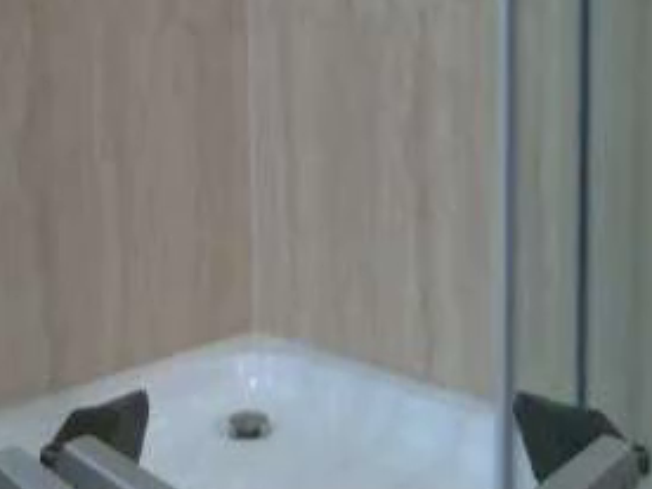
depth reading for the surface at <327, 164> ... 1.27 m
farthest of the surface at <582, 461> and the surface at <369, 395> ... the surface at <369, 395>
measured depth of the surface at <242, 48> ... 1.37 m
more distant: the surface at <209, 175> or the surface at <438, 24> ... the surface at <209, 175>
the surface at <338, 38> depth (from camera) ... 1.24 m
